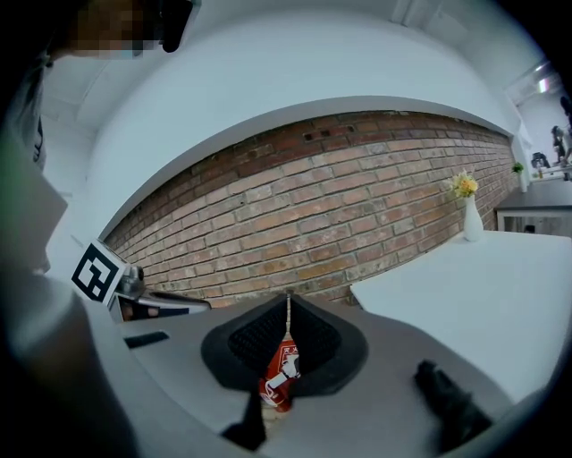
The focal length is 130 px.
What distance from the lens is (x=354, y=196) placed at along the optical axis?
49.7 centimetres

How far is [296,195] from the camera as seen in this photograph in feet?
1.70

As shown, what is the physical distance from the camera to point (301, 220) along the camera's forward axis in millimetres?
522

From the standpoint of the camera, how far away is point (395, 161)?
0.47 m

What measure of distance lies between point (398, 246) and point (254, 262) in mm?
616

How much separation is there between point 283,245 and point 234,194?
0.978 ft

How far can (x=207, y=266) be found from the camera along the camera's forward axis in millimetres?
568

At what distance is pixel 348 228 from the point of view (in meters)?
0.50

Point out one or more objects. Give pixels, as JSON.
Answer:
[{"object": "crate", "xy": [281, 371]}]

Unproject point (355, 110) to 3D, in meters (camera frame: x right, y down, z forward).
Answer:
(0.287, -0.507, 0.433)

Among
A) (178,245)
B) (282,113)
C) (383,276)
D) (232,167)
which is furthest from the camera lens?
(178,245)

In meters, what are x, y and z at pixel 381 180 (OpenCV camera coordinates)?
(0.389, -0.205, 0.483)

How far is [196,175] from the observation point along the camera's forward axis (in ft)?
1.84

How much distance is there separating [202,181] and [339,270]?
72.6 centimetres

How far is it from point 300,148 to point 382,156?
35.8 centimetres

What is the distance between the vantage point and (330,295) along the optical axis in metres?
0.52

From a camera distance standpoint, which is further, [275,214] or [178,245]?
[178,245]
